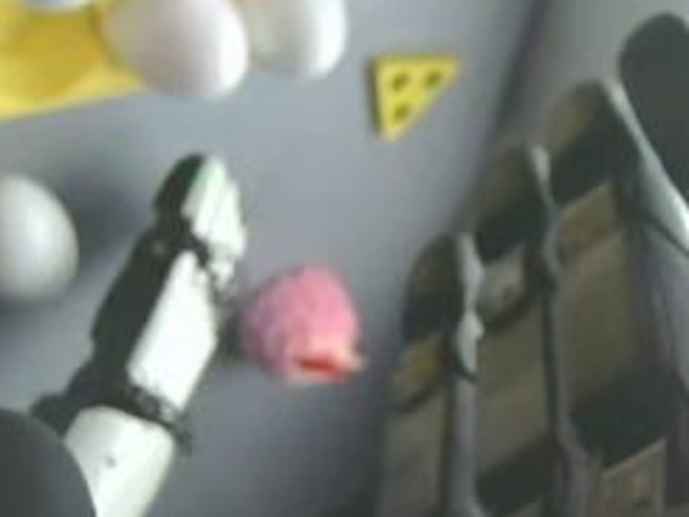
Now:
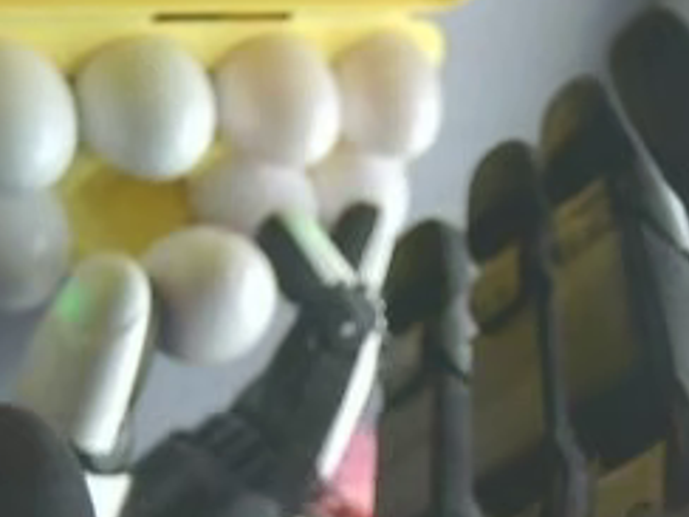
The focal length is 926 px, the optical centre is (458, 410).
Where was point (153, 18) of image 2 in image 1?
out of view
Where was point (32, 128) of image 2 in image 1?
out of view
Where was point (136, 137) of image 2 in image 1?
out of view
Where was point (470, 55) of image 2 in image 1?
out of view
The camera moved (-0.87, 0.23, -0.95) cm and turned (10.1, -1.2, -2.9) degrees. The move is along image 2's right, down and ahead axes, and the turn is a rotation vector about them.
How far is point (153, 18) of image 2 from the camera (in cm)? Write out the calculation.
In image 1: out of view, so can't triangulate
Depth ≈ 27.9 cm
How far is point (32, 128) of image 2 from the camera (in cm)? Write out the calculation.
In image 1: out of view, so can't triangulate
Depth ≈ 25.4 cm
